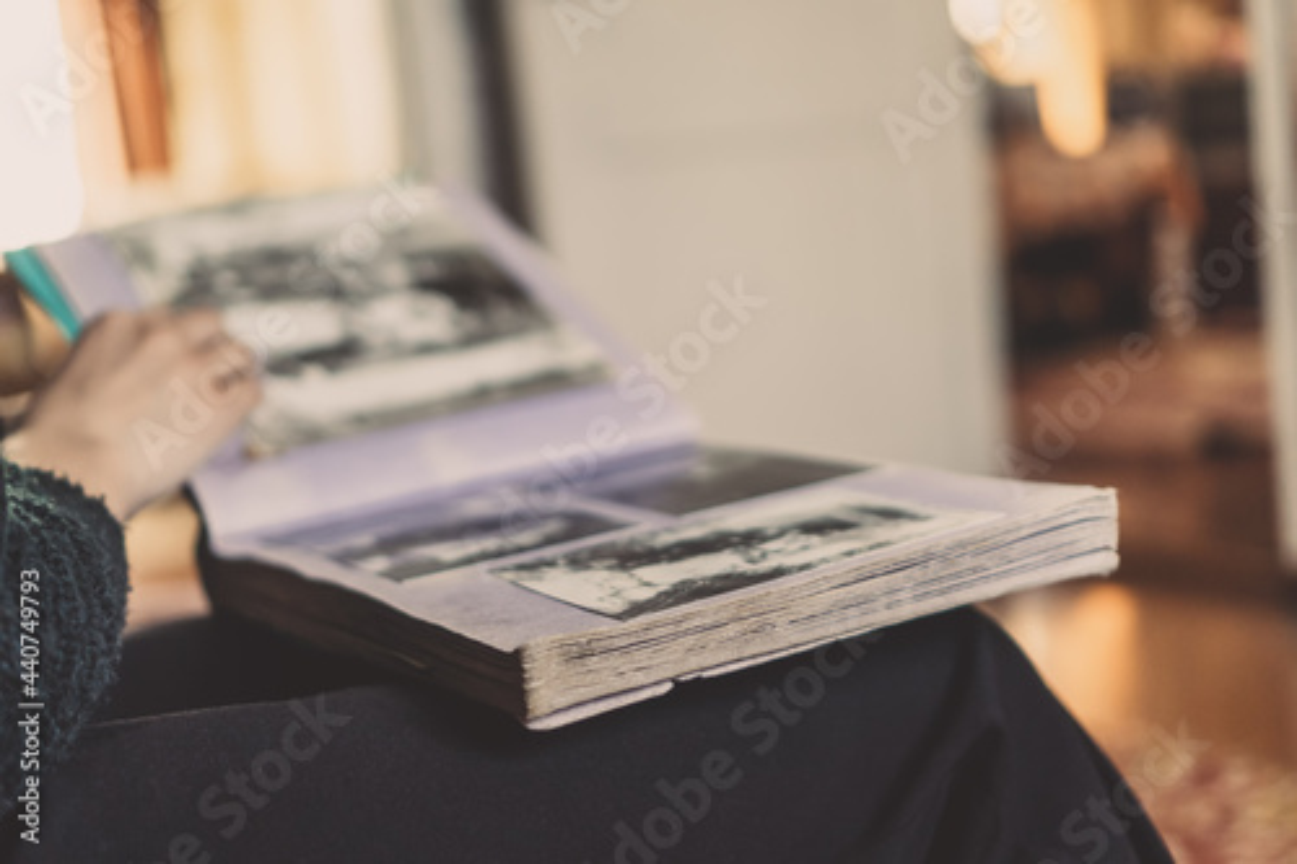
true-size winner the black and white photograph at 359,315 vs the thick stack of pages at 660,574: The thick stack of pages.
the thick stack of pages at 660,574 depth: 75.6 centimetres.
